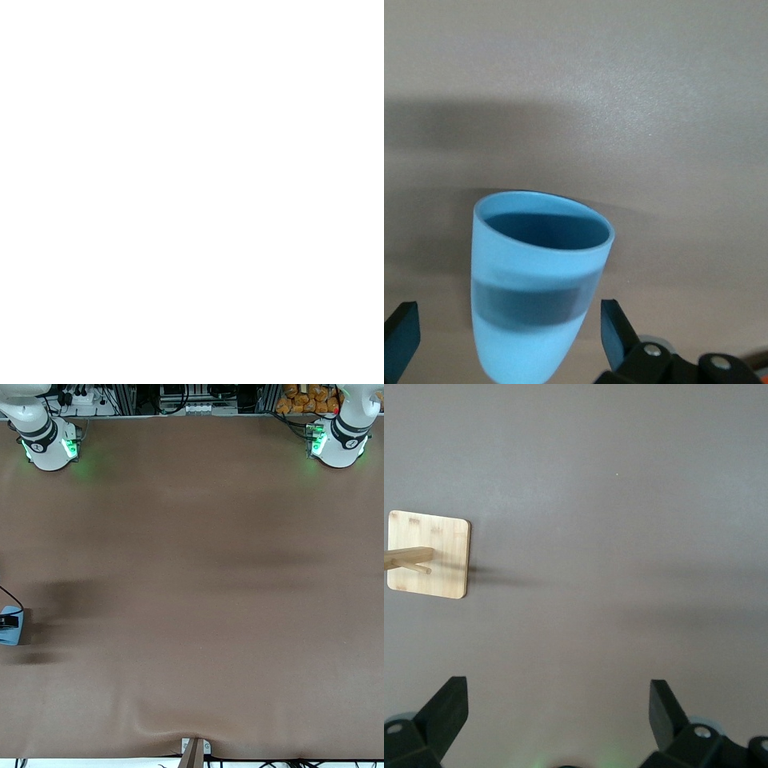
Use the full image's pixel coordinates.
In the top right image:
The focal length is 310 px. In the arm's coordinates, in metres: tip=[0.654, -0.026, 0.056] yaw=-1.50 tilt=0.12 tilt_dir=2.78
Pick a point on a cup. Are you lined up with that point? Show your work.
Cup: at (536, 280)
Going straight down, the gripper lands at: (510, 306)
Error right in the picture ≈ 0.015 m
Error up in the picture ≈ 0.022 m
Picture right, in the arm's axes = (cos(yaw), sin(yaw)) = (cos(-1.50), sin(-1.50)) = (0.071, -0.997)
Picture up, in the arm's axes = (-sin(yaw), cos(yaw)) = (0.997, 0.071)
Move = error right × picture right + error up × picture up = 0.015 × (0.071, -0.997) + 0.022 × (0.997, 0.071) = (0.023, -0.013) m
Target = tip + move = (0.654, -0.026) + (0.023, -0.013) = (0.677, -0.039) m
Distance to move = √(0.023² + (-0.013)²) = 0.026 m
Lined up (within 0.02 m)? 0.026 ≥ 0.02, so no
